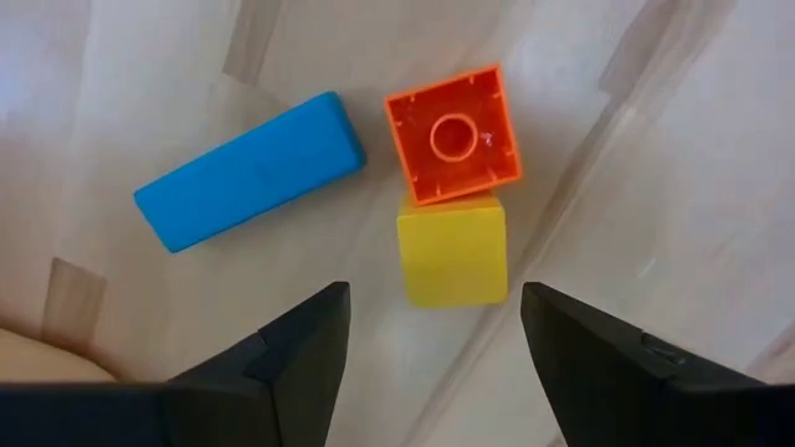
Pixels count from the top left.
Prompt: From the camera, which is not to the left of the other, the yellow cube at (451, 231) or the longer smooth blue bar?
a. the longer smooth blue bar
b. the yellow cube
Response: b

Prompt: If you rotated the image a full 360 degrees, which side of the orange cube at (449, 116) would the longer smooth blue bar be on, right or left?
a. left
b. right
Response: a

Prompt: If the items were numbered upward starting from the bottom of the picture, which of the orange cube at (449, 116) or the yellow cube at (451, 231) gets the smaller number?
a. the yellow cube
b. the orange cube
Response: a

Prompt: If the photo is cropped starting at the upper edge, would the longer smooth blue bar be removed before the yellow cube at (451, 231)?
a. yes
b. no
Response: a

